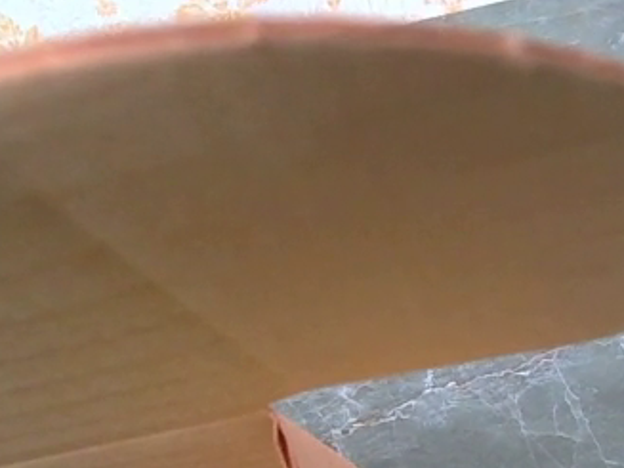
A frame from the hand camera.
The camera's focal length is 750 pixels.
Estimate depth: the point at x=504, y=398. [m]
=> 0.216 meters
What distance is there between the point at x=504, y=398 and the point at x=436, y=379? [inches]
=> 0.9 inches
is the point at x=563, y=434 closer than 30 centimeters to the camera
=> Yes
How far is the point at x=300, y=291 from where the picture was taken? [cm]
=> 5.8 centimeters
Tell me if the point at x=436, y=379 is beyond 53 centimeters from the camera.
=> No
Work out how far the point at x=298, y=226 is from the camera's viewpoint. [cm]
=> 5.1 centimeters
